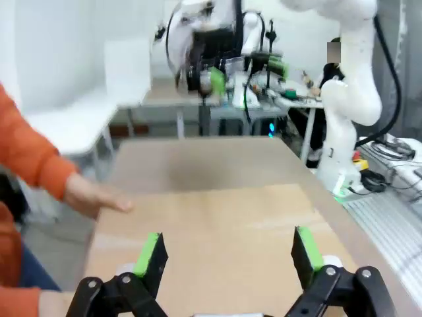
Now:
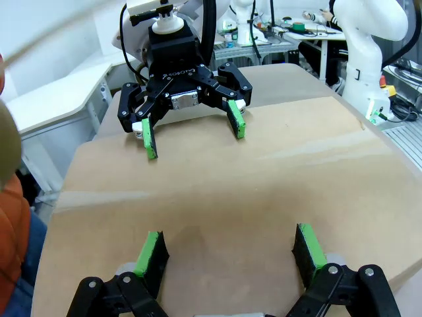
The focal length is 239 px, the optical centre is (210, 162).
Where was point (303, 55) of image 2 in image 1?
[291, 119]
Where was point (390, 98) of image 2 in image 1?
[362, 171]
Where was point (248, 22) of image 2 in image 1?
[243, 85]
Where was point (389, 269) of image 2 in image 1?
hidden
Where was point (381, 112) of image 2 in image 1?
[350, 185]
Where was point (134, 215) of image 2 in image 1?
hidden
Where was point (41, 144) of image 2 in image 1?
hidden
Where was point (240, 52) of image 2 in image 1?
[233, 114]
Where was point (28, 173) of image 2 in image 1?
[17, 190]
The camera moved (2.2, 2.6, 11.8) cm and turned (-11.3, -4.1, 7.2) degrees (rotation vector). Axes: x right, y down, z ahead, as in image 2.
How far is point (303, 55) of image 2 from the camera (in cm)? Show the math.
Same point in image 1: (291, 119)
Lens distortion: too large to triangulate
Depth by eye ≈ 184.7 cm
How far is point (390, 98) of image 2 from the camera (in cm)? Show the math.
Same point in image 1: (362, 171)
Lens distortion: too large to triangulate
Depth by eye ≈ 69.6 cm
